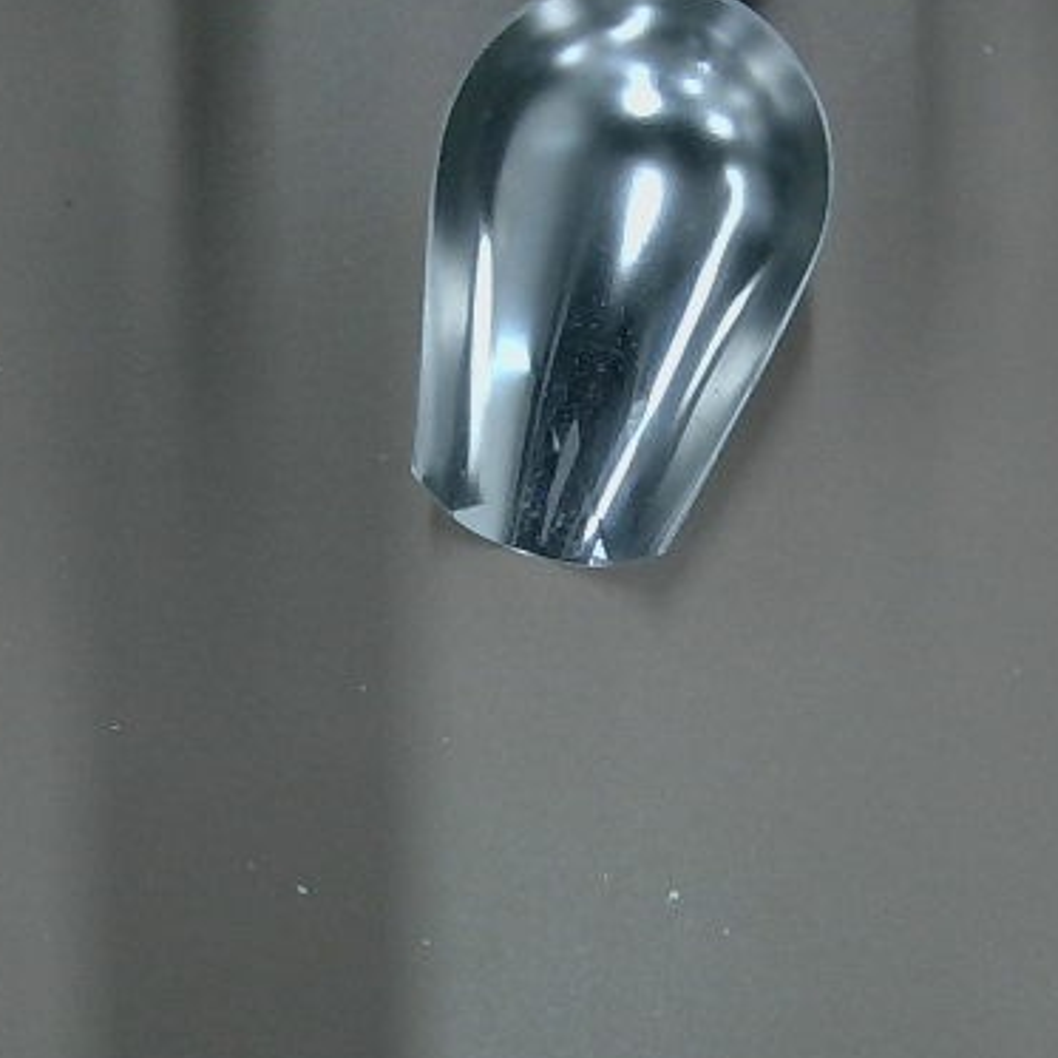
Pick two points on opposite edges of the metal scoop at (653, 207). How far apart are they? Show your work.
Actual size ≈ 9.8 cm
Endpoints: (434, 187), (827, 224)
Size in the image = √((827 - 434)² + (224 - 187)²) = 395 px
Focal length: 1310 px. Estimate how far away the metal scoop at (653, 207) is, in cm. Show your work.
Distance = focal length × actual size / size in the image = 1310 × 9.8 / 395 = 32.5 cm
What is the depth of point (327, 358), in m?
0.362
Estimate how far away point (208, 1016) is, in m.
0.366
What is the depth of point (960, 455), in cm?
36.1
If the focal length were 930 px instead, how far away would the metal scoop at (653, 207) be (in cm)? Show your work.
Distance = focal length × actual size / size in the image = 930 × 9.8 / 395 = 23.1 cm
